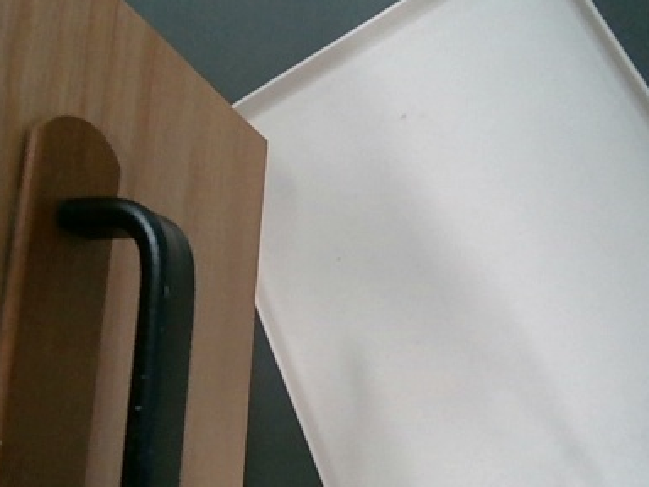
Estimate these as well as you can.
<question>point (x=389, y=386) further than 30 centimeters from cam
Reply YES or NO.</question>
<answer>YES.</answer>
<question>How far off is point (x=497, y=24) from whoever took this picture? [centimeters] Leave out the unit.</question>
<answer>42.6</answer>
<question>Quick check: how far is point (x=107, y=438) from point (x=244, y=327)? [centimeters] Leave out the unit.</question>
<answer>8.5</answer>
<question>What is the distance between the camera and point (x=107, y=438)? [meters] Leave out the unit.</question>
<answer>0.171</answer>
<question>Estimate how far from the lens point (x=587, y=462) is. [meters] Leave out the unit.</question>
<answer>0.340</answer>
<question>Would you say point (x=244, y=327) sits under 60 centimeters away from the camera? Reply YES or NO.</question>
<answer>YES.</answer>
